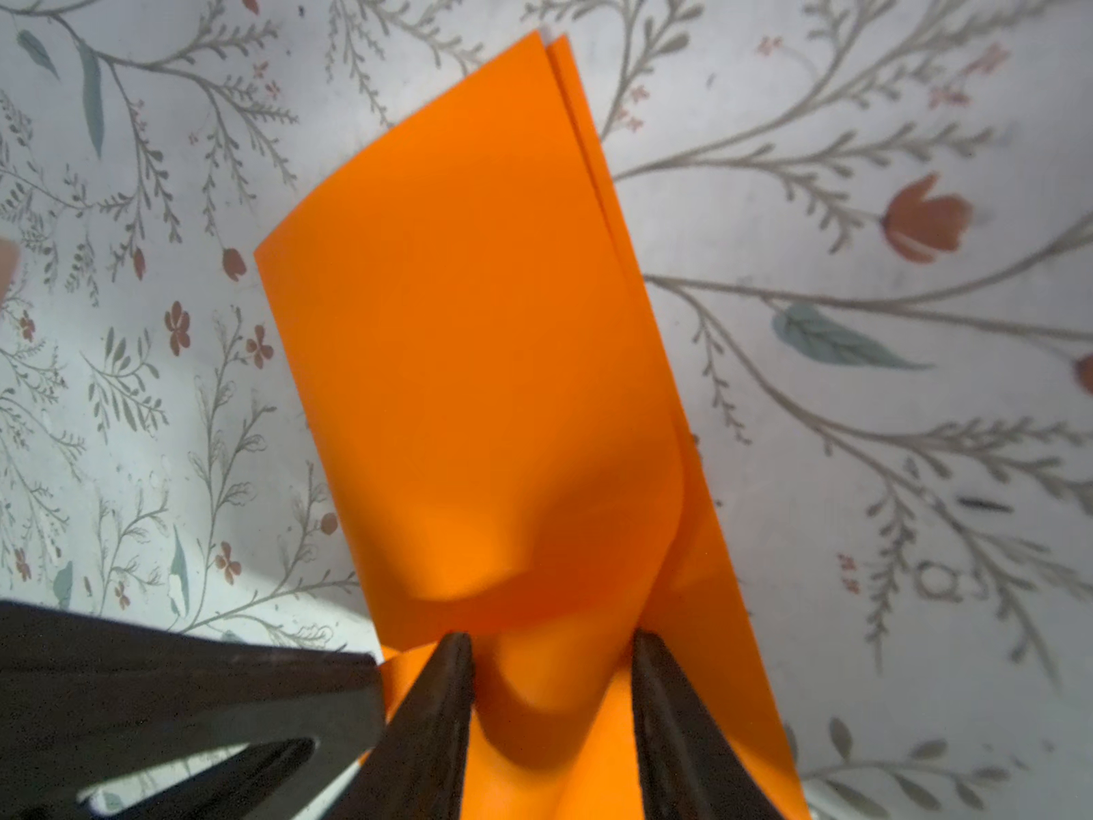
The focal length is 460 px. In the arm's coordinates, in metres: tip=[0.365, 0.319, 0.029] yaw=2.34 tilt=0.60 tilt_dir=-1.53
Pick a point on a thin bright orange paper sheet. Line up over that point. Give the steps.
Thin bright orange paper sheet: at (449, 271)
Where the gripper would land: (557, 649)
Gap right in the image ≈ -0.029 m
Gap up in the image ≈ 0.077 m
Image right, in the arm's axes = (cos(yaw), sin(yaw)) = (cos(2.34), sin(2.34)) = (-0.696, 0.718)
Image up, in the arm's axes = (-sin(yaw), cos(yaw)) = (-0.718, -0.696)
Move = gap right · image right + gap up · image up = -0.029 · (-0.696, 0.718) + 0.077 · (-0.718, -0.696) = (-0.035, -0.074) m
Target = tip + move = (0.365, 0.319) + (-0.035, -0.074) = (0.330, 0.245) m
Distance to move = √((-0.035)² + (-0.074)²) = 0.082 m
Lined up before moving (within 0.02 m)? 0.082 ≥ 0.02, so no
